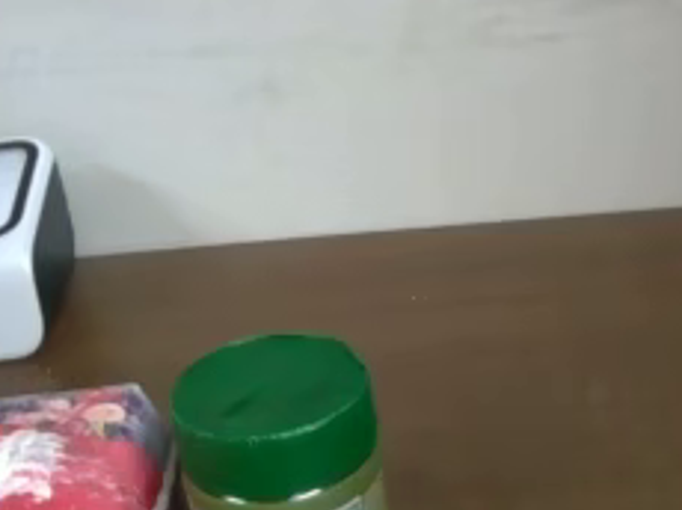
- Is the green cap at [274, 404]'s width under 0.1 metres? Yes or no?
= yes
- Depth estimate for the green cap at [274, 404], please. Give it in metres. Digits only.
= 0.30
